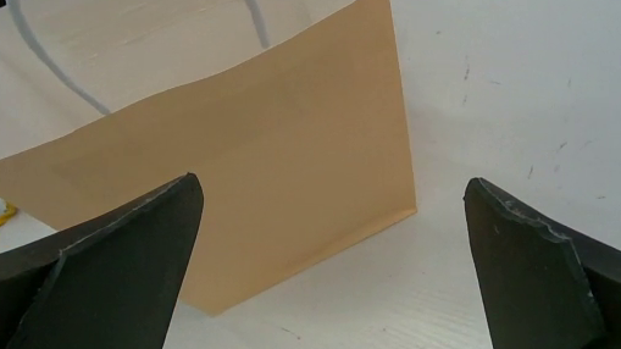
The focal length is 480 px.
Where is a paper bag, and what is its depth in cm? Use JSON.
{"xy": [288, 131], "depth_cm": 25.4}
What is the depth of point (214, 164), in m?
0.251
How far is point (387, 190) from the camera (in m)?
0.375
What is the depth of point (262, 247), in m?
0.351
